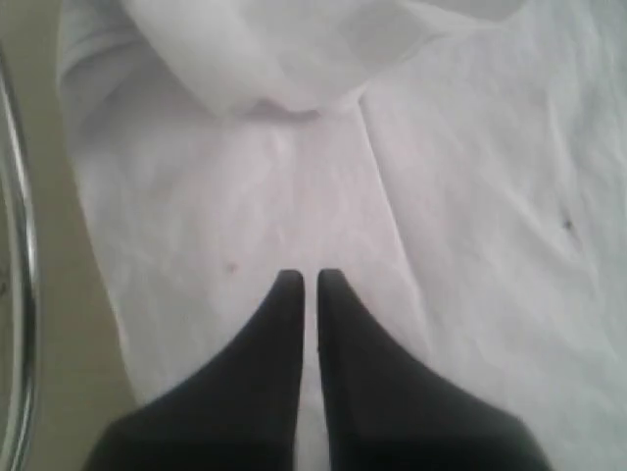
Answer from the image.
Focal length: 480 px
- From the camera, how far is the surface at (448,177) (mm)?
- About 190 millimetres from the camera.
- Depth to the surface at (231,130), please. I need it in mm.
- Somewhere near 191 millimetres.
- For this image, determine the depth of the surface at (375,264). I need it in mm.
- Roughly 185 millimetres.
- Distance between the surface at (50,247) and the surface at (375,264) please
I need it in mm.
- Best guess: 124 millimetres.
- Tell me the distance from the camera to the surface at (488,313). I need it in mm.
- It's 185 millimetres away.
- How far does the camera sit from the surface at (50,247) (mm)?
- Depth: 185 millimetres.
